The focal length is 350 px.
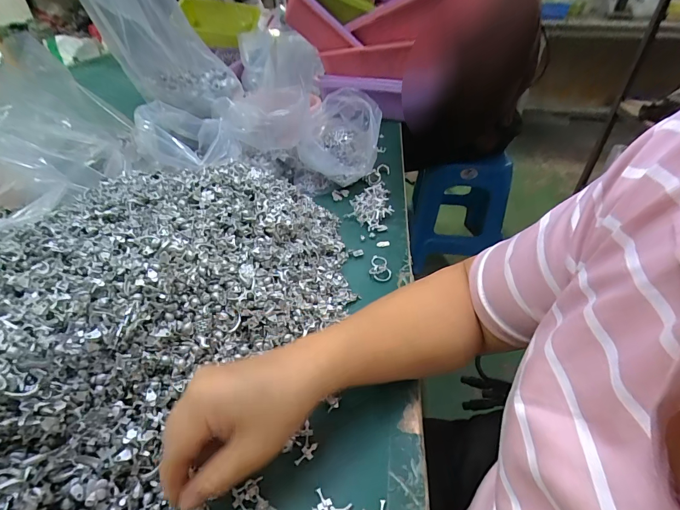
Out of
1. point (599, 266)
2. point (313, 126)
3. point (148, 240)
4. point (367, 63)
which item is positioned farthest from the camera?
point (367, 63)

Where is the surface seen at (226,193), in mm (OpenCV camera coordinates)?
(-123, -66, 386)

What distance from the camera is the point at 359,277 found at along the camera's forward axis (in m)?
0.430

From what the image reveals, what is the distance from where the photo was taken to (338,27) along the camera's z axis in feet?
2.128

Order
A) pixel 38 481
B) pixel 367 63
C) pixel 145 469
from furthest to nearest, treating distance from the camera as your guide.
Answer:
pixel 367 63, pixel 145 469, pixel 38 481

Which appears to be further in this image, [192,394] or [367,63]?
[367,63]

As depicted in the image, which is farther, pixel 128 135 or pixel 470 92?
pixel 470 92

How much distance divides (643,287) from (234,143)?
0.518 meters

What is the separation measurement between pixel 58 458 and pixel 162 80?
0.551m

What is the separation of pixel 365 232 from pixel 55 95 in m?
0.540

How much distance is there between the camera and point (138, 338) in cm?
28.3

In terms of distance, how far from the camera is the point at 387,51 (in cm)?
65.4

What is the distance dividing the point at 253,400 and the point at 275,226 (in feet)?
0.676

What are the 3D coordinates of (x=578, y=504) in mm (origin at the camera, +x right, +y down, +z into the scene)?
(113, 119, 168)

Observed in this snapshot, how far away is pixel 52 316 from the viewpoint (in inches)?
10.68

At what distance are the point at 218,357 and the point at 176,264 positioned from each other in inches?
3.67

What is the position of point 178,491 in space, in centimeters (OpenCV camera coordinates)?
(-9.9, 14.5, 21.7)

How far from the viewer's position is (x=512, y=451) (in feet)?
0.708

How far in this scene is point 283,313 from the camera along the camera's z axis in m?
0.338

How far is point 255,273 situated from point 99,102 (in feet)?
1.500

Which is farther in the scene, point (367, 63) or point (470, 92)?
point (470, 92)

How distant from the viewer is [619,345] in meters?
0.180

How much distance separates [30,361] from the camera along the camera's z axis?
239 millimetres
